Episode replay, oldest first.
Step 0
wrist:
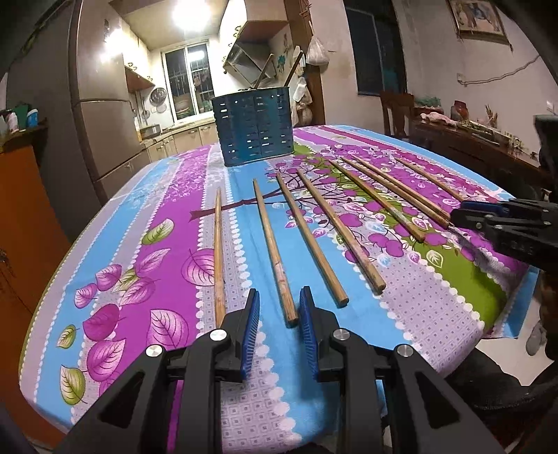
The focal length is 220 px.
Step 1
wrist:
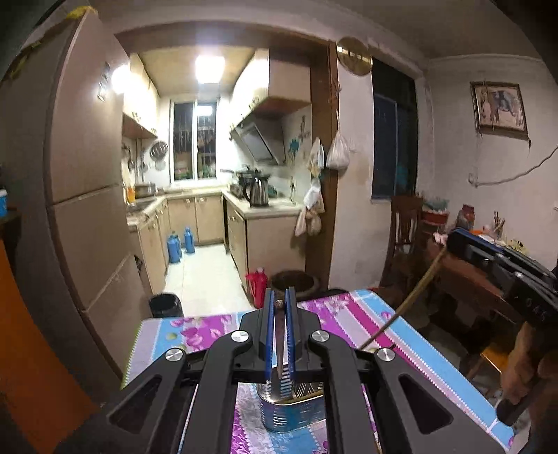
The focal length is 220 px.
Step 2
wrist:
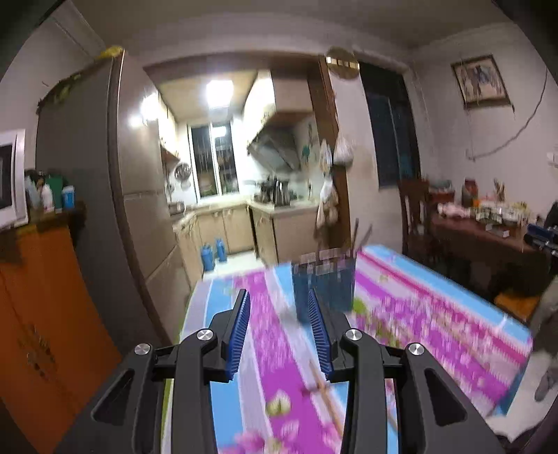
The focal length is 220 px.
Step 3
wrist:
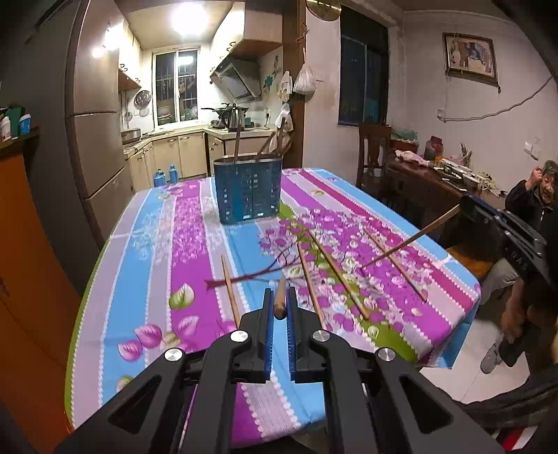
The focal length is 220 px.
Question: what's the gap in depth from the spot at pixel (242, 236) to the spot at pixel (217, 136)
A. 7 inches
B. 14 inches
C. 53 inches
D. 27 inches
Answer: C

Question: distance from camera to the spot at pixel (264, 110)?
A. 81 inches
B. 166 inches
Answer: A

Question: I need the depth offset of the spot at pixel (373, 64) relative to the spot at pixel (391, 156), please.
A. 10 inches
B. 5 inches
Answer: A

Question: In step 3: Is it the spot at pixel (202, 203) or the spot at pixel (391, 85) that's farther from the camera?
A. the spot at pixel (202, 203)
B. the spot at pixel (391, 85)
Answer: B

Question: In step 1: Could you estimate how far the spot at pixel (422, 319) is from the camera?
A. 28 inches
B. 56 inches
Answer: B

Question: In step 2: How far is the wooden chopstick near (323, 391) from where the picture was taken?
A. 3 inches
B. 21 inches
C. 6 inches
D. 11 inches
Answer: D

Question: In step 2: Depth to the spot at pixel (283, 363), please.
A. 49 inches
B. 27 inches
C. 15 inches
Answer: C

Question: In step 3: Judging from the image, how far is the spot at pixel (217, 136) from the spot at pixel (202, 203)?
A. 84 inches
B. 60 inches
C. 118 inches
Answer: B

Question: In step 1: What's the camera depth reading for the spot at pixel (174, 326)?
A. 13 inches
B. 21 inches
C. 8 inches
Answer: B

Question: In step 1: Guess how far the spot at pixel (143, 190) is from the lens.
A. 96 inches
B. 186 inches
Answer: A

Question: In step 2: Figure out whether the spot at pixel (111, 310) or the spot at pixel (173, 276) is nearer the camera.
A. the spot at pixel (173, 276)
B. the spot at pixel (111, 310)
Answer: B

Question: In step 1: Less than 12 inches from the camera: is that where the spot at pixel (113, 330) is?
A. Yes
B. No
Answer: B

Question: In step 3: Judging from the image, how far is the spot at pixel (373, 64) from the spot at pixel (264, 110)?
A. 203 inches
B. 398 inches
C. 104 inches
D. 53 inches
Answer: D

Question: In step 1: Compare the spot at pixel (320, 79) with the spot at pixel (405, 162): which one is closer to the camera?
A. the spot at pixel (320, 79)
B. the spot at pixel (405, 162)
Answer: A

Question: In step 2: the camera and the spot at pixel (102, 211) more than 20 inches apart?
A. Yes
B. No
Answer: A

